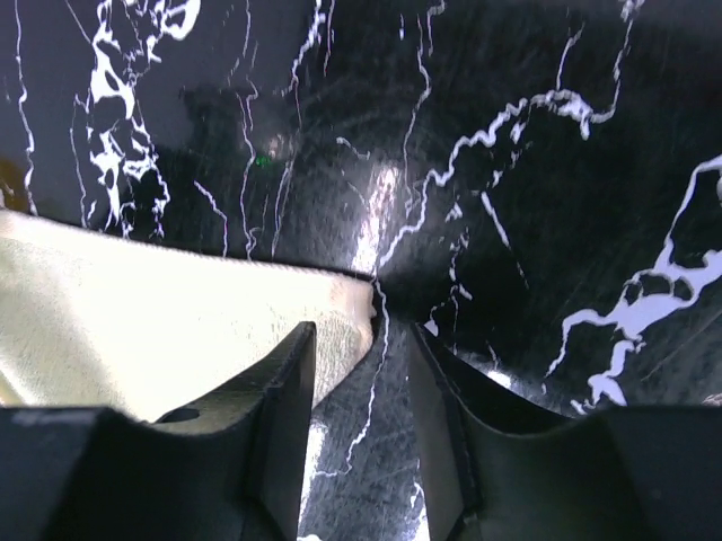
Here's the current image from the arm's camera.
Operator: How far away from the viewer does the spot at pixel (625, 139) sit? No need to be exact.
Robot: about 5 in
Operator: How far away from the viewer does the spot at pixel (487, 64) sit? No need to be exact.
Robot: about 5 in
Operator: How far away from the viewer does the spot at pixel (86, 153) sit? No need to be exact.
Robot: about 8 in
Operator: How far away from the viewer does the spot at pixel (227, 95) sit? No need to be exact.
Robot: about 6 in
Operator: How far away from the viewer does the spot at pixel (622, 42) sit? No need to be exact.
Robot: about 4 in
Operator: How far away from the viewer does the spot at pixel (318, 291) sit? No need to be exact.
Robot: about 7 in
